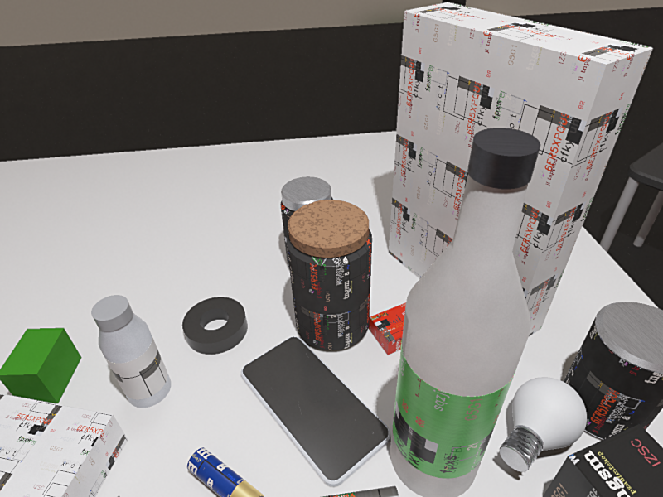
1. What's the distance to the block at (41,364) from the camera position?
approx. 429 mm
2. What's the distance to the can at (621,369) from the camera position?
approx. 355 mm
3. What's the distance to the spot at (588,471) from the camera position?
approx. 317 mm
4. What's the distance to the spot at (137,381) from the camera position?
approx. 420 mm
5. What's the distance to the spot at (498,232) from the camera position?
approx. 227 mm
